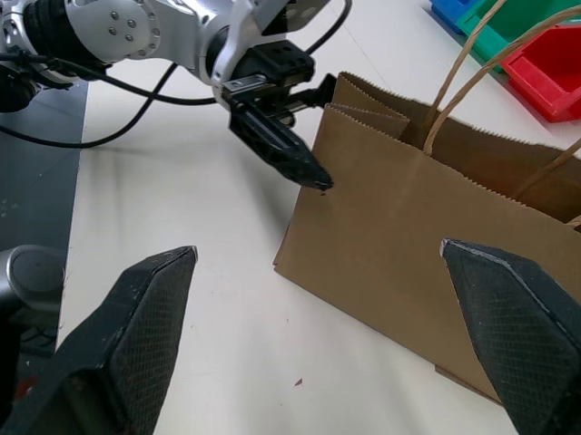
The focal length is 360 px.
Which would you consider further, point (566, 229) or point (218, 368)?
point (218, 368)

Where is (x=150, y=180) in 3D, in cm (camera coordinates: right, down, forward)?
(-12.3, -3.3, 32.5)

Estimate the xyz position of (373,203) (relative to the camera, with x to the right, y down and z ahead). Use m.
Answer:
(0.050, -0.008, 0.203)

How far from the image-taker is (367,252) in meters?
0.226

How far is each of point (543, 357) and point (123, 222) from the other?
0.296 metres

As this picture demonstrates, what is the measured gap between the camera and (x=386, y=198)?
0.197 meters

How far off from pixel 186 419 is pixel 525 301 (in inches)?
8.51

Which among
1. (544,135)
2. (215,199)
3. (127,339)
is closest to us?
(127,339)

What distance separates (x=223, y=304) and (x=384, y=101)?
182mm

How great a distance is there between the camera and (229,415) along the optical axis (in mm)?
224

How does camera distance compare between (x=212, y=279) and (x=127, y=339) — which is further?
(x=212, y=279)

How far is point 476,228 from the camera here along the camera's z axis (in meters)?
0.181

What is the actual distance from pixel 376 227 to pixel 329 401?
0.124 meters

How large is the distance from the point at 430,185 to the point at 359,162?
0.038 meters

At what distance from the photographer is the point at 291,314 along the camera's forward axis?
0.891 ft

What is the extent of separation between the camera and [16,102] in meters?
0.284

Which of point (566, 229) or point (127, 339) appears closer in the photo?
point (127, 339)

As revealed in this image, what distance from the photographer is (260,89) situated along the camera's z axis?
21.7 cm

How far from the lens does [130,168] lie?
12.99 inches

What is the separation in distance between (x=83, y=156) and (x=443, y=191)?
0.312 meters

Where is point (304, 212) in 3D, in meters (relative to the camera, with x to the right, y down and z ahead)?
(0.012, -0.003, 0.234)

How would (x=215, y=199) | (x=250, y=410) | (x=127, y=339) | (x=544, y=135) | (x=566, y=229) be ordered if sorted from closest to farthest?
(x=127, y=339) < (x=566, y=229) < (x=250, y=410) < (x=215, y=199) < (x=544, y=135)

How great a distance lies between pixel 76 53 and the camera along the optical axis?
0.859 ft
